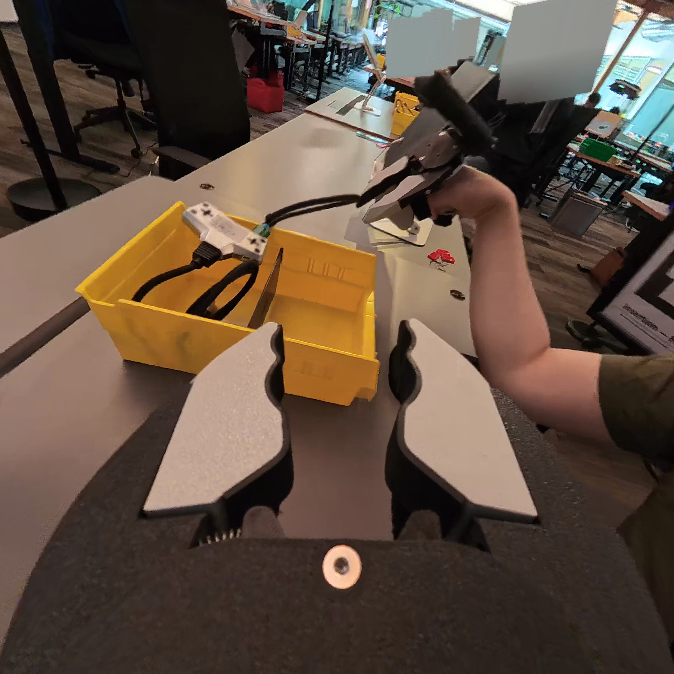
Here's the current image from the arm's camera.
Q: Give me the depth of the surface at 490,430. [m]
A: 0.077 m
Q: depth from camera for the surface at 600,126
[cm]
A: 384.7 cm
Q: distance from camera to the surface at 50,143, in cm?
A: 216.7 cm
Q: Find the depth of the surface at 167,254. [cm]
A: 42.1 cm
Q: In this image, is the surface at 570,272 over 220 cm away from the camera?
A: yes
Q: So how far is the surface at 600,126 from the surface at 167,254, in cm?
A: 544.9 cm
